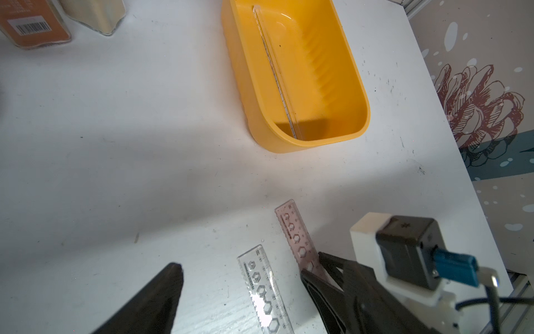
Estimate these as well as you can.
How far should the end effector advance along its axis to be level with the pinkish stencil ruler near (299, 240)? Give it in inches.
4.2in.
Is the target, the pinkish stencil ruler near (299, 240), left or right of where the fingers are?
Right.
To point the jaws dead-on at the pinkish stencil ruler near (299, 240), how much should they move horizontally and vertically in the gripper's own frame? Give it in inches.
1.8in right, 3.9in down.
